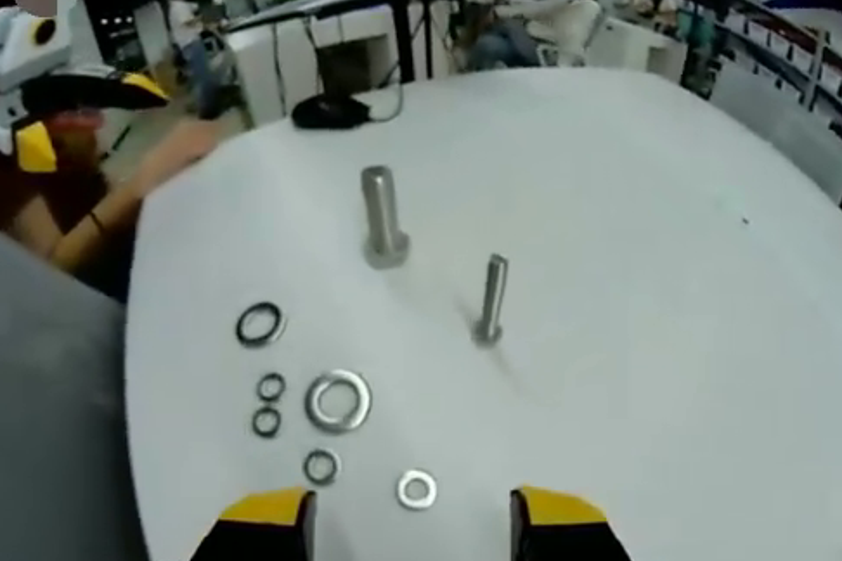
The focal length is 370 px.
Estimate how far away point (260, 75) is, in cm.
154.1
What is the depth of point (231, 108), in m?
2.99
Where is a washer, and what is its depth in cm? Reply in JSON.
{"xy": [352, 419], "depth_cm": 18.5}
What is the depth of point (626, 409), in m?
0.17
